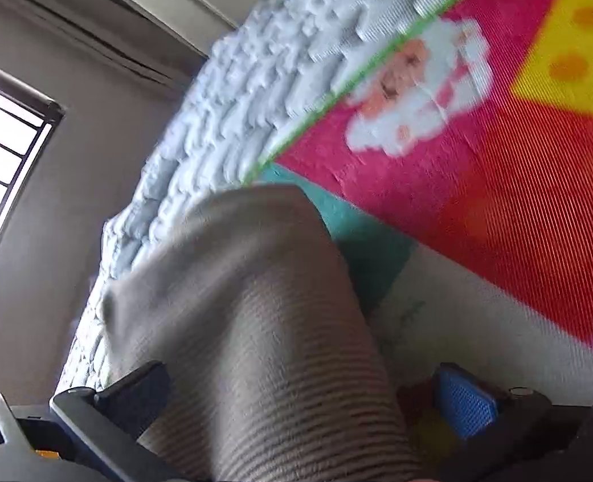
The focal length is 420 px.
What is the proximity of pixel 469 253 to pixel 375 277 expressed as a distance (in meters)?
0.054

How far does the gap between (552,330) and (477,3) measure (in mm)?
226

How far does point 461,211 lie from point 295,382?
11.6 cm

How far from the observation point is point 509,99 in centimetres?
19.3

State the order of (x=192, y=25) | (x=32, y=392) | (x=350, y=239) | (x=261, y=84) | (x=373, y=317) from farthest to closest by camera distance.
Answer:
1. (x=32, y=392)
2. (x=192, y=25)
3. (x=261, y=84)
4. (x=350, y=239)
5. (x=373, y=317)

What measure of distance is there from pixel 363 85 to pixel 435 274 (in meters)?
0.178

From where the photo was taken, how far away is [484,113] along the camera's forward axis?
0.203 m

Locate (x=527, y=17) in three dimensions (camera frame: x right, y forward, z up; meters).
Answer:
(0.136, 0.201, 0.135)

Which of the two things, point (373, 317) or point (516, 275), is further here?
point (373, 317)

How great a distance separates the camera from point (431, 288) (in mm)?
185

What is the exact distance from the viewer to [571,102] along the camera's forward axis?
163 millimetres

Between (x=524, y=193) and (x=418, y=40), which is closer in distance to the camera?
(x=524, y=193)

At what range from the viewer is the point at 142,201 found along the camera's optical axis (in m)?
0.658

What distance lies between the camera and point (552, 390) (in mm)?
123

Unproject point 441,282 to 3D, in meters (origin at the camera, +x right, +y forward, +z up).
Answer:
(0.064, 0.182, -0.018)

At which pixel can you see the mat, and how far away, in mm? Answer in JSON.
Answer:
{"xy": [580, 198], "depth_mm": 145}

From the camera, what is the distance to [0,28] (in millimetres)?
1212

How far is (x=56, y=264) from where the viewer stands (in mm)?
1443
